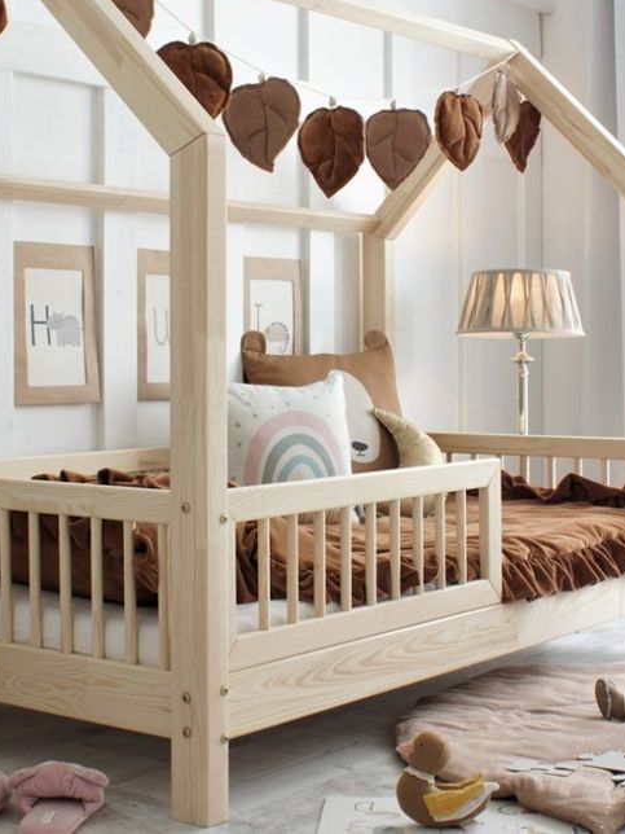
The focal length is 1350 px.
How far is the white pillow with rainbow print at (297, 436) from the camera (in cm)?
302.0
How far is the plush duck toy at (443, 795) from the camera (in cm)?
200.8
